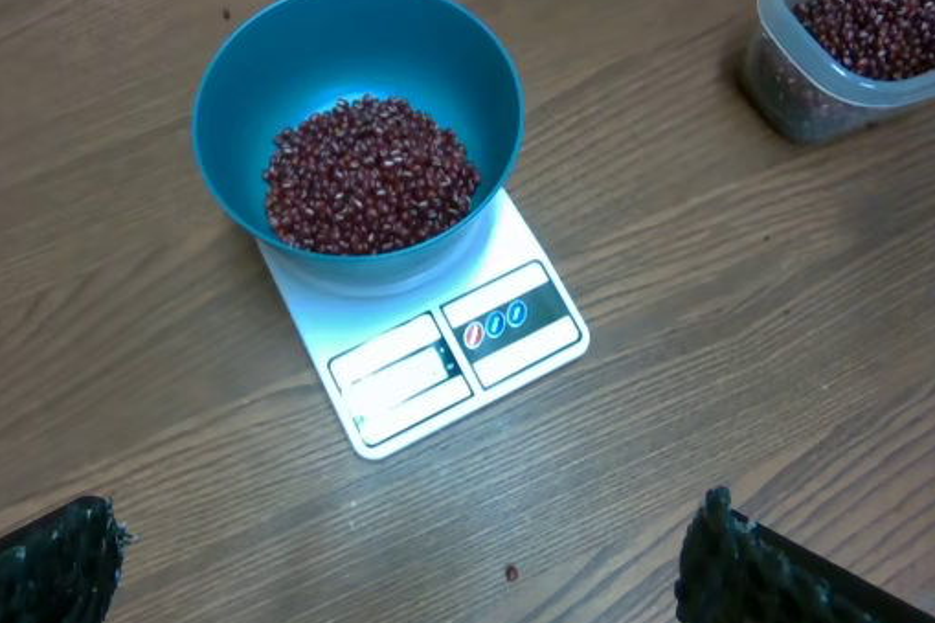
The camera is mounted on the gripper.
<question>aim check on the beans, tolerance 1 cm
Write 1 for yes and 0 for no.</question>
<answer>0</answer>
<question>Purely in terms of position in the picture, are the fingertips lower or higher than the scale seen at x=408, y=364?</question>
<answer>In the picture, the fingertips appear lower than the scale seen at x=408, y=364.</answer>
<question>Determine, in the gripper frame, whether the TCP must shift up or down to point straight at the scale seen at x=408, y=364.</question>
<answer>For pointing at the scale seen at x=408, y=364, the required vertical shift in gripper coordinates is down.</answer>
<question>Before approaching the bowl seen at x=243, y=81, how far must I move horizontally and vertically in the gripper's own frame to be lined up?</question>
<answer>Aligning the claw with the bowl seen at x=243, y=81 in the gripper's frame takes 9.3 cm to the left and 4.6 cm up.</answer>
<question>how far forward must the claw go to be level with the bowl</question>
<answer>The forward distance from the fingertips along the gripper's pointing direction to the bowl is 28.6 cm.</answer>
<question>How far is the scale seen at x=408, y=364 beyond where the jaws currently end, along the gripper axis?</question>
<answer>Moving straight along its axis, the tool tip reaches the level of the scale after 22.8 cm.</answer>
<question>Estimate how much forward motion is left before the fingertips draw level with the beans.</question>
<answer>The approach-axis offset between the TCP and the beans is 27.0 cm.</answer>
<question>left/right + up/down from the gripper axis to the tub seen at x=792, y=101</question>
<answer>To center the tub on the tool axis, the gripper moves 24.2 cm to the right and 3.2 cm up.</answer>
